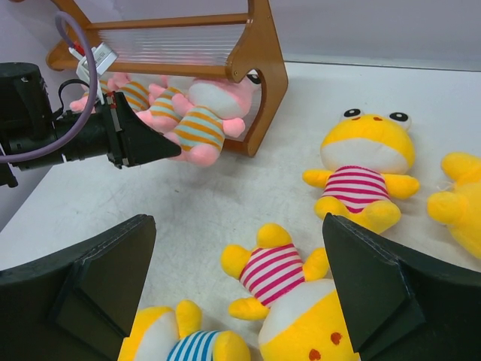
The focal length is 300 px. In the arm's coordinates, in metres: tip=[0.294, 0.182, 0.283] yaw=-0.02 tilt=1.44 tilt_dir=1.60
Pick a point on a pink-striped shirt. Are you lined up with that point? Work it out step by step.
Pink-striped shirt: pixel (273, 272)
Going straight down, the gripper lands at: (303, 295)
Gap right in the image ≈ -0.035 m
Gap up in the image ≈ 0.029 m
Image right, in the arm's axes = (cos(yaw), sin(yaw)) = (cos(-0.02), sin(-0.02)) = (1.000, -0.020)
Image up, in the arm's axes = (-sin(yaw), cos(yaw)) = (0.020, 1.000)
Move = gap right * image right + gap up * image up = -0.035 * (1.000, -0.020) + 0.029 * (0.020, 1.000) = (-0.034, 0.030) m
Target = tip + move = (0.294, 0.182) + (-0.034, 0.030) = (0.260, 0.212) m
Distance to move = sqrt((-0.034)^2 + 0.030^2) = 0.045 m
Lined up (within 0.02 m)? 0.045 >= 0.02, so no
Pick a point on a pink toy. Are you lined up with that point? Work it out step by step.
Pink toy: pixel (214, 107)
Going straight down, the gripper lands at: (303, 295)
Gap right in the image ≈ -0.098 m
Gap up in the image ≈ 0.271 m
Image right, in the arm's axes = (cos(yaw), sin(yaw)) = (cos(-0.02), sin(-0.02)) = (1.000, -0.020)
Image up, in the arm's axes = (-sin(yaw), cos(yaw)) = (0.020, 1.000)
Move = gap right * image right + gap up * image up = -0.098 * (1.000, -0.020) + 0.271 * (0.020, 1.000) = (-0.093, 0.273) m
Target = tip + move = (0.294, 0.182) + (-0.093, 0.273) = (0.201, 0.455) m
Distance to move = sqrt((-0.093)^2 + 0.273^2) = 0.288 m
Lined up (within 0.02 m)? 0.288 >= 0.02, so no
